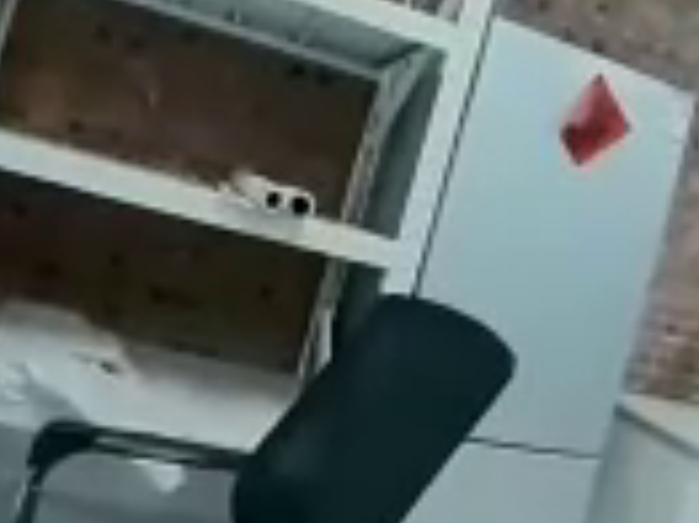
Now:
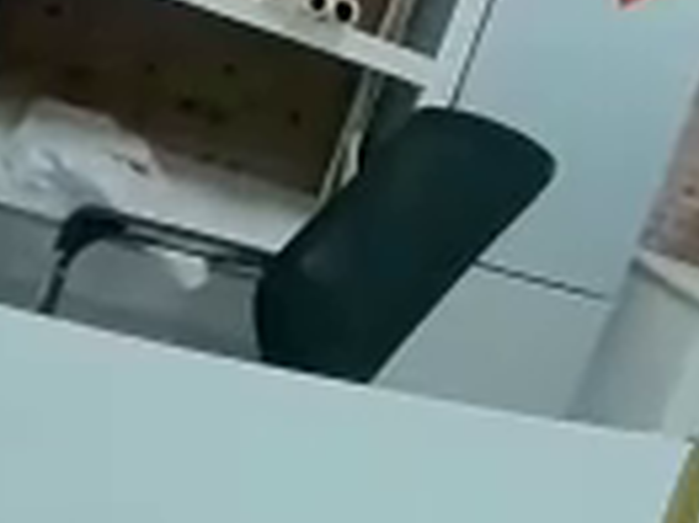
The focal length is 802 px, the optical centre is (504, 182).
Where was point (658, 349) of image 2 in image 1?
[653, 498]
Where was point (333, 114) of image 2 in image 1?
[303, 292]
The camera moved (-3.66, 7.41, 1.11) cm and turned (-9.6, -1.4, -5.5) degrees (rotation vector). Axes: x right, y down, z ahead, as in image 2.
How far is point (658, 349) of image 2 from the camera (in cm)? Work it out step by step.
In image 1: (653, 498)
Lens distortion: too large to triangulate
Depth ≈ 210.1 cm
